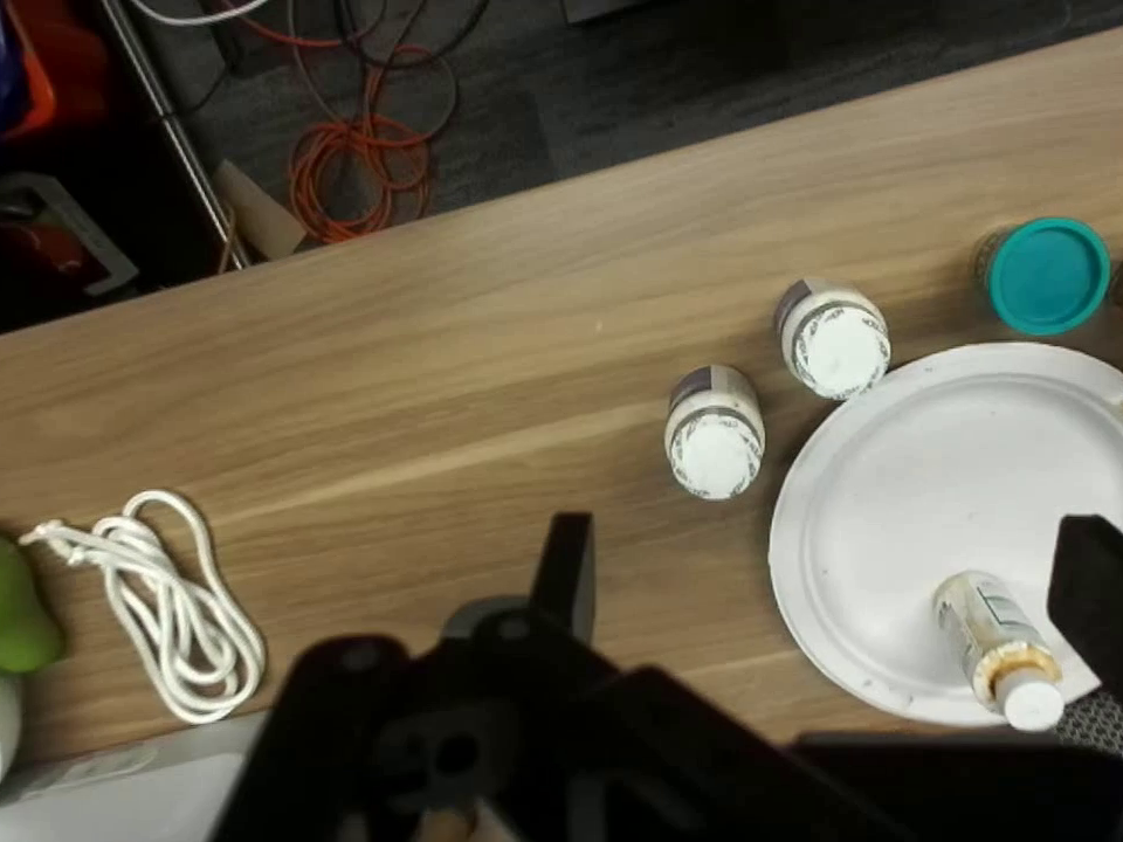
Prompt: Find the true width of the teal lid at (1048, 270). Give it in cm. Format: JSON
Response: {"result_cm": 5.1}

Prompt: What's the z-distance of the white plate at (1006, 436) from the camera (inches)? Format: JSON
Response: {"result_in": 17.6}

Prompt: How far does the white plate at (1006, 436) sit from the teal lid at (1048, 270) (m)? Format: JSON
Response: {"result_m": 0.104}

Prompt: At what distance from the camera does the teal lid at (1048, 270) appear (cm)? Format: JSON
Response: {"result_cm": 37.5}

